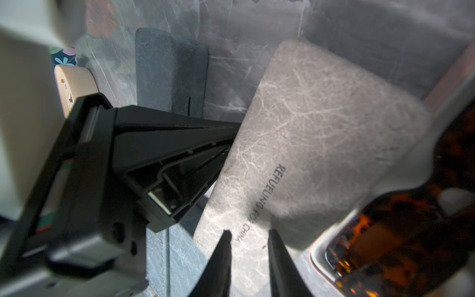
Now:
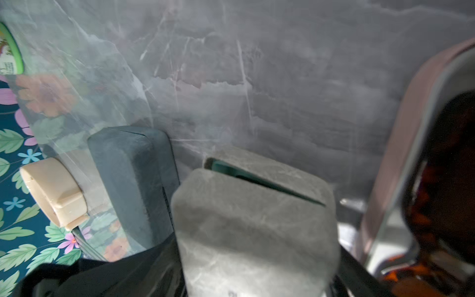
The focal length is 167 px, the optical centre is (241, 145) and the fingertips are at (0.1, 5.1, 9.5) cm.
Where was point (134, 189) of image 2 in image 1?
[166, 83]
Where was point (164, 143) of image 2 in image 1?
[203, 55]
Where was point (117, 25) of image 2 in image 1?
out of view
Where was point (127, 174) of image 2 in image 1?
[166, 66]
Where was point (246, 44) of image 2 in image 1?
out of view
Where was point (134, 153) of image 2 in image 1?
[179, 46]
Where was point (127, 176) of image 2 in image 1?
[164, 69]
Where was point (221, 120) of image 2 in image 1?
[267, 38]
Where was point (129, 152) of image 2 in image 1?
[175, 42]
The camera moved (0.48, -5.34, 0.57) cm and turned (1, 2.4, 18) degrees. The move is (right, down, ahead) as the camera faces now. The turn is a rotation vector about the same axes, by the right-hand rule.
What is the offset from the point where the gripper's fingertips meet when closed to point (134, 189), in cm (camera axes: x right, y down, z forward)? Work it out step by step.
In image 1: (166, 83)
Lens distortion: small, but non-square pixels can throw off triangulation
Depth by eye ≈ 12.4 cm
Right of the camera ≈ -8.1 cm
Down from the camera ≈ 3.1 cm
Offset = (right, down, depth) - fingertips = (-8.1, 3.1, 12.4) - (0.1, 5.1, 9.5) = (-8.2, -2.0, 2.9) cm
Between the fingers? no
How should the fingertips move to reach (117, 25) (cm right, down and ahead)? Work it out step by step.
In image 1: out of view, so can't triangulate
Depth by eye ≈ 12.8 cm
Right of the camera ≈ -9.7 cm
Down from the camera ≈ -8.6 cm
Offset = (right, down, depth) - fingertips = (-9.7, -8.6, 12.8) - (0.1, 5.1, 9.5) = (-9.8, -13.7, 3.3) cm
Between the fingers? no
